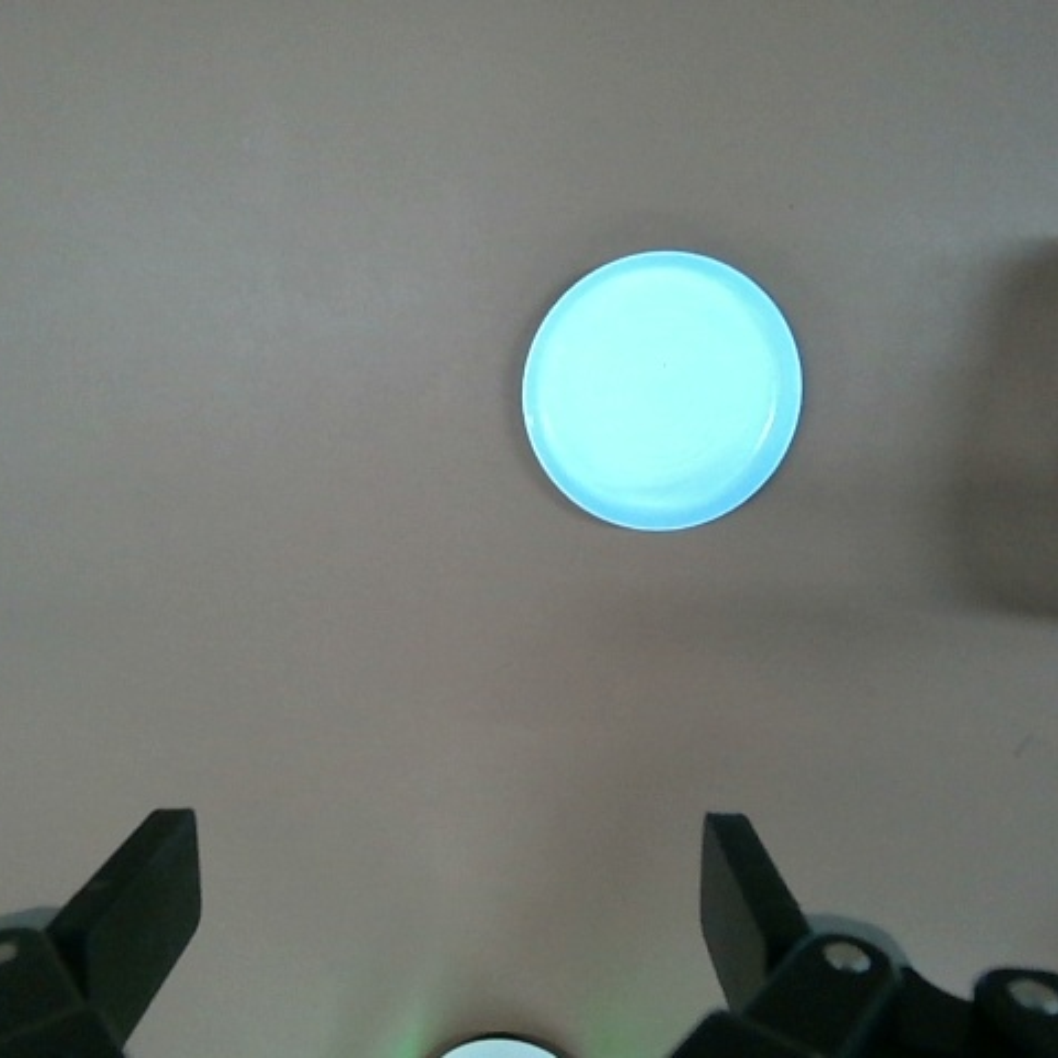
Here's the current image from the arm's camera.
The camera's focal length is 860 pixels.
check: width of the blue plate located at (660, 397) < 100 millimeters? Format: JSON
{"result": false}
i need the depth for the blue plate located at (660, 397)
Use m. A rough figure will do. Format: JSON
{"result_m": 0.59}
